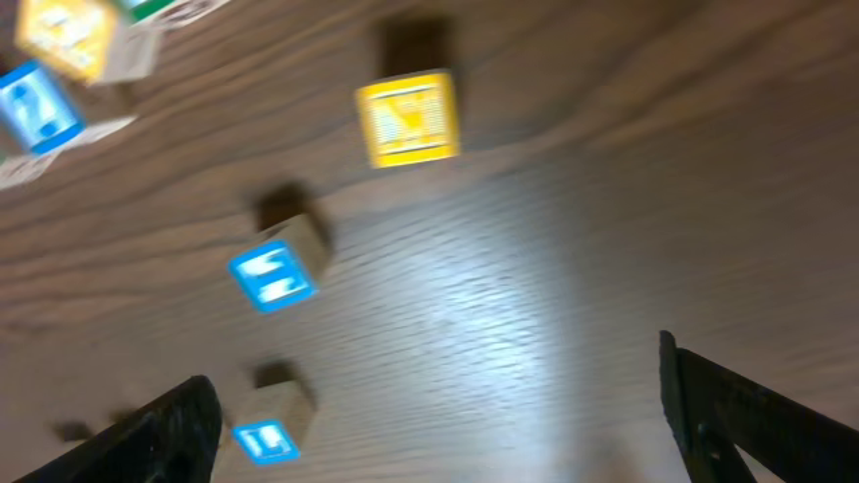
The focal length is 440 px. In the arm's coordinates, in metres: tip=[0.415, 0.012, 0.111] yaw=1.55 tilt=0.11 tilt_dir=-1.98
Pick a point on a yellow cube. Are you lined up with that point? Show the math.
Yellow cube: pixel (407, 105)
Where the gripper would land: (452, 218)
Offset right in the image ≈ -0.015 m
Offset up in the image ≈ 0.054 m
Image right, in the arm's axes = (cos(yaw), sin(yaw)) = (cos(1.55), sin(1.55)) = (0.021, 1.000)
Image up, in the arm's axes = (-sin(yaw), cos(yaw)) = (-1.000, 0.021)
Move = offset right · image right + offset up · image up = -0.015 · (0.021, 1.000) + 0.054 · (-1.000, 0.021) = (-0.054, -0.014) m
New position = tip + move = (0.415, 0.012) + (-0.054, -0.014) = (0.361, -0.002) m
Length of the move = √((-0.054)² + (-0.014)²) = 0.056 m
Lined up (within 0.02 m)? 0.056 ≥ 0.02, so no
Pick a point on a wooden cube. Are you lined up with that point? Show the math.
Wooden cube: pixel (75, 34)
Where the gripper would land: (452, 218)
Offset right in the image ≈ -0.138 m
Offset up in the image ≈ 0.078 m
Image right, in the arm's axes = (cos(yaw), sin(yaw)) = (cos(1.55), sin(1.55)) = (0.021, 1.000)
Image up, in the arm's axes = (-sin(yaw), cos(yaw)) = (-1.000, 0.021)
Move = offset right · image right + offset up · image up = -0.138 · (0.021, 1.000) + 0.078 · (-1.000, 0.021) = (-0.081, -0.136) m
New position = tip + move = (0.415, 0.012) + (-0.081, -0.136) = (0.334, -0.124) m
Length of the move = √((-0.081)² + (-0.136)²) = 0.158 m
Lined up (within 0.02 m)? 0.158 ≥ 0.02, so no
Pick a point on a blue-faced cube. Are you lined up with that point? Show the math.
Blue-faced cube: pixel (275, 270)
Where the gripper would land: (452, 218)
Offset right in the image ≈ -0.076 m
Offset up in the image ≈ -0.018 m
Image right, in the arm's axes = (cos(yaw), sin(yaw)) = (cos(1.55), sin(1.55)) = (0.021, 1.000)
Image up, in the arm's axes = (-sin(yaw), cos(yaw)) = (-1.000, 0.021)
Move = offset right · image right + offset up · image up = -0.076 · (0.021, 1.000) + (-0.018) · (-1.000, 0.021) = (0.016, -0.076) m
New position = tip + move = (0.415, 0.012) + (0.016, -0.076) = (0.431, -0.064) m
Length of the move = √(0.016² + (-0.076)²) = 0.078 m
Lined up (within 0.02 m)? 0.078 ≥ 0.02, so no
